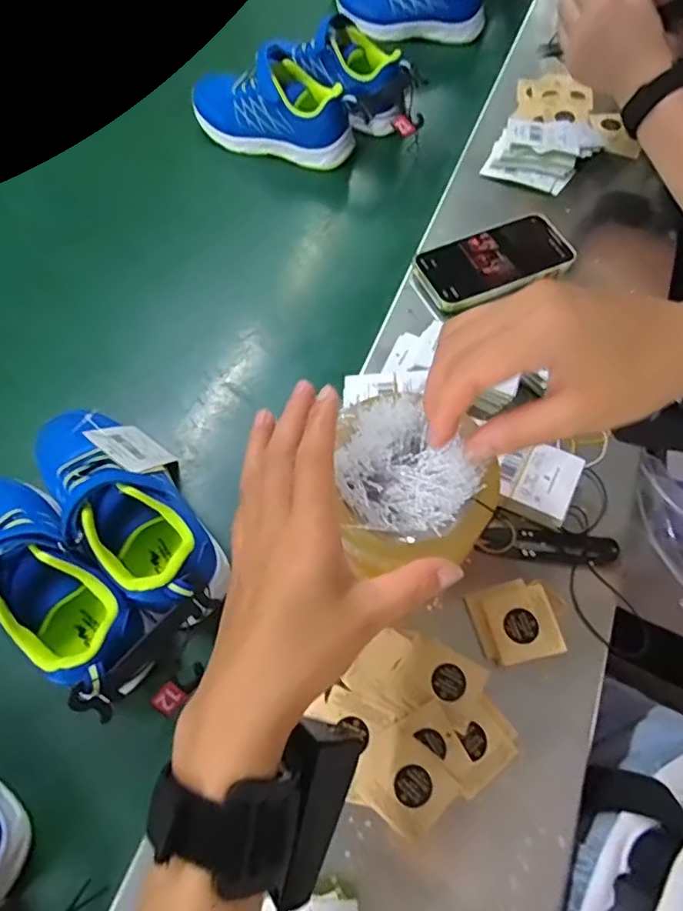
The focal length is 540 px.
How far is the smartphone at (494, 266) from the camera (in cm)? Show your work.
Edges: (418, 290), (562, 235)
Real span parallel to the image plane ≈ 15.1 cm
Span in the image = √((562 − 418)² + (290 − 235)²) = 154 px
Depth = focal length × real span / span in the image = 540 × 15.1 / 154 = 52.9 cm
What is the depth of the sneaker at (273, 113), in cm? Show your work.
Edges: (191, 103), (346, 104)
Real span parallel to the image plane ≈ 18.1 cm
Span in the image = √((346 − 191)² + (104 − 103)²) = 155 px
Depth = focal length × real span / span in the image = 540 × 18.1 / 155 = 63.1 cm
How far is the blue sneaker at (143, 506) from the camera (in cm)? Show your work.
Edges: (77, 409), (189, 624)
Real span parallel to the image plane ≈ 18.0 cm
Span in the image = √((189 − 77)² + (624 − 409)²) = 242 px
Depth = focal length × real span / span in the image = 540 × 18.0 / 242 = 40.2 cm
